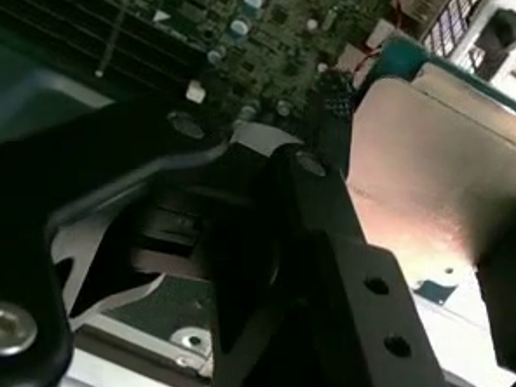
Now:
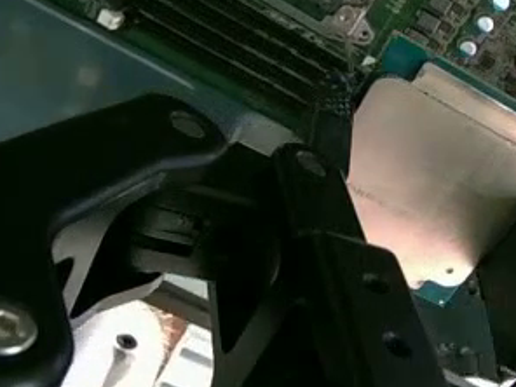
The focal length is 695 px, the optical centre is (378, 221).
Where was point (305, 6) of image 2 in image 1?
out of view
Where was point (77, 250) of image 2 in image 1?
on the gripper
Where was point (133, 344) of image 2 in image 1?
out of view
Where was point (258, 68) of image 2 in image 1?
[48, 25]
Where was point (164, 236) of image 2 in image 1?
on the gripper
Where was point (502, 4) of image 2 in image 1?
out of view
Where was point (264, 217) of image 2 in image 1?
on the gripper
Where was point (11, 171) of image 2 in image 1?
on the gripper
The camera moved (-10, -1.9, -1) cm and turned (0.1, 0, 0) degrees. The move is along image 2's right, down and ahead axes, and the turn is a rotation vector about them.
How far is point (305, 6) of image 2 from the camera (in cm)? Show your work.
Same point in image 1: out of view, so can't triangulate
Depth: about 32.6 cm
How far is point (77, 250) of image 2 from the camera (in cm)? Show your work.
Same point in image 1: it moves with the camera, so can't triangulate
Depth: about 8.6 cm
